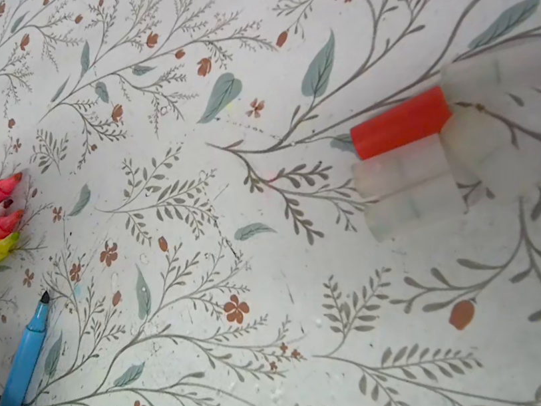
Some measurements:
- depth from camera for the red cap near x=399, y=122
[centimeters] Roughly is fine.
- roughly 20 cm
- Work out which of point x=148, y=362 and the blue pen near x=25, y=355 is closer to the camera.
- point x=148, y=362
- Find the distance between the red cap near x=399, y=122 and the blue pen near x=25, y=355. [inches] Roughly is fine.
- roughly 11 in
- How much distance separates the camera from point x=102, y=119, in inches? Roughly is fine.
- roughly 12 in
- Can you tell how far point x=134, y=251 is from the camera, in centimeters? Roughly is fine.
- roughly 27 cm
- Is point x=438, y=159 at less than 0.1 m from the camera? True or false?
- false
